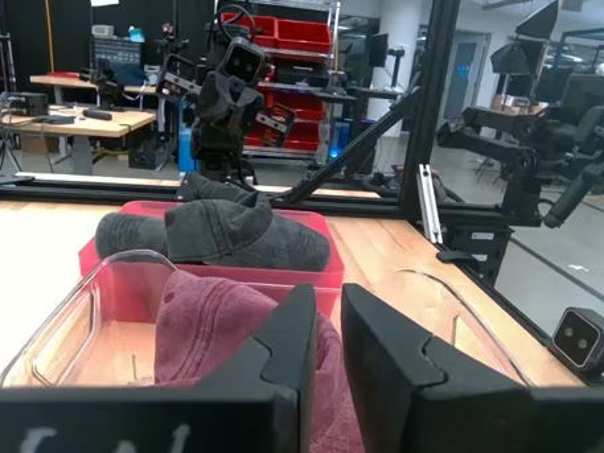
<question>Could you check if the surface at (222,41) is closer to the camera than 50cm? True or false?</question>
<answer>false</answer>
